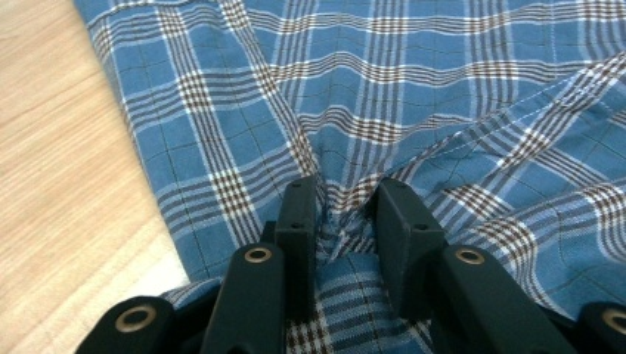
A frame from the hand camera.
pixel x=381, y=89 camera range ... 13.2 cm
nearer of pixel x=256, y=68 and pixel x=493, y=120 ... Pixel x=493, y=120
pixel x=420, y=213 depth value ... 7.8 cm
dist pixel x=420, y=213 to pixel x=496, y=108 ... 7.2 cm
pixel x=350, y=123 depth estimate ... 11.8 cm
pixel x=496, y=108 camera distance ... 12.3 cm
